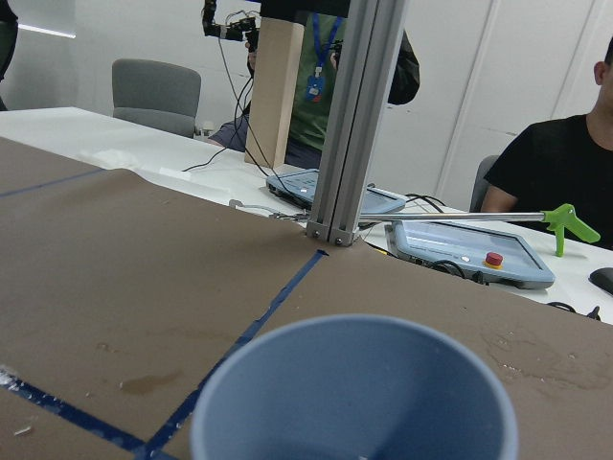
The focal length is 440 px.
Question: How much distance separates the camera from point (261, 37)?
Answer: About 118.8 centimetres

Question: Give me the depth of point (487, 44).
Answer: About 216.9 centimetres

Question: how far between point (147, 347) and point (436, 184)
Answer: About 227.1 centimetres

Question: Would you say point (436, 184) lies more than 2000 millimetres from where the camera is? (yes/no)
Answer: Yes

